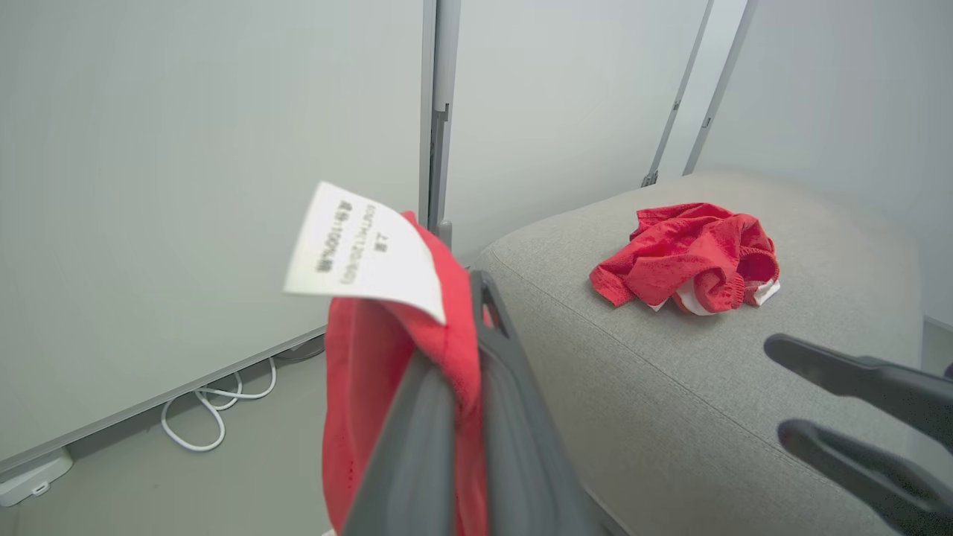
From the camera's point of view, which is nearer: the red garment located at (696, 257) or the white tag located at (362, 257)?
The white tag
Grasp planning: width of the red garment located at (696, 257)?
About 0.202 m
